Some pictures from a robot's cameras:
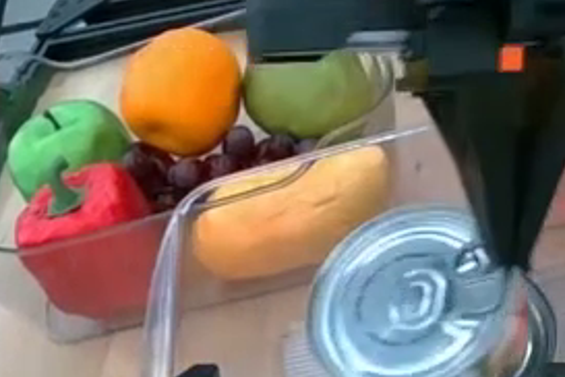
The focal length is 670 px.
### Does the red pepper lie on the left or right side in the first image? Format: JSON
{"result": "left"}

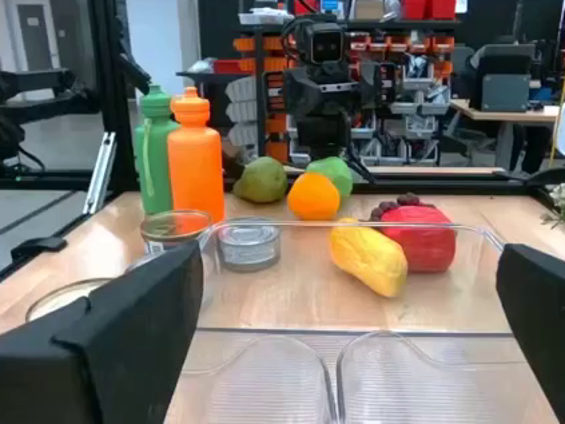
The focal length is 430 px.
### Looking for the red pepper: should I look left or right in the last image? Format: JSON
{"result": "right"}

